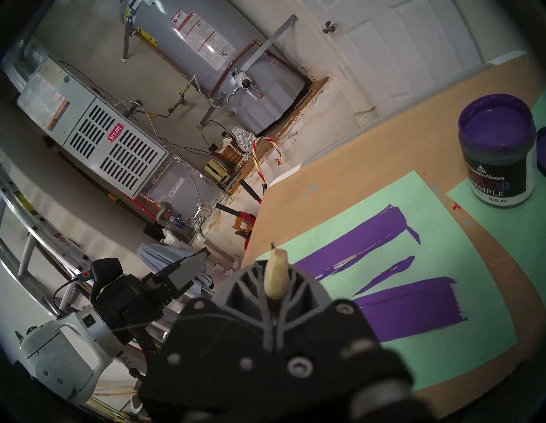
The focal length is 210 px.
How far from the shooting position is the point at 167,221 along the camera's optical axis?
138.8 centimetres

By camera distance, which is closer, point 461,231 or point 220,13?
point 461,231

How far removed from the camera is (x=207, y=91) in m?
1.45

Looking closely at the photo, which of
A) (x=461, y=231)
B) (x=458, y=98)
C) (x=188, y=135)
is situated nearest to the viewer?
(x=461, y=231)

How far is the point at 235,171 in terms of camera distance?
5.178ft

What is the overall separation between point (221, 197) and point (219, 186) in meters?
0.09

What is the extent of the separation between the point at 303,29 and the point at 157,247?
1.60 meters

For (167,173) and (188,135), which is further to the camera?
(188,135)

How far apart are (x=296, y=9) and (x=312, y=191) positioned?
1.39m

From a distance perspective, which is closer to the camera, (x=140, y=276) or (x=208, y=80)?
(x=140, y=276)

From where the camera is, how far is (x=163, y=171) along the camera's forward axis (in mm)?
1323

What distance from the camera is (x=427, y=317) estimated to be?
148 millimetres

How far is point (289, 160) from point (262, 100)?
0.45m

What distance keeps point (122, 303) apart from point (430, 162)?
42.3 centimetres

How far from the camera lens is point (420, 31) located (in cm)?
76.2

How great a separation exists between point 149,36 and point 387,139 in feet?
5.69

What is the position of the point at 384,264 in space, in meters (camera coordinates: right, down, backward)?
(0.117, 0.061, -0.204)

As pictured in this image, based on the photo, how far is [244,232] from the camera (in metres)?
1.32

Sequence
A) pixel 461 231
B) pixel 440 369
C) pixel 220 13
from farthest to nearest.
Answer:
pixel 220 13 > pixel 461 231 > pixel 440 369

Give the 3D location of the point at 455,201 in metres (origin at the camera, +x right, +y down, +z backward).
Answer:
(0.188, -0.004, -0.186)

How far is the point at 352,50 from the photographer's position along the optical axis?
116.3cm

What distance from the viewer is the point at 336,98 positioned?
1.48m

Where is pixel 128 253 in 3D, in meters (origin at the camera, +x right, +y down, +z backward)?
(-0.891, 0.296, -1.204)
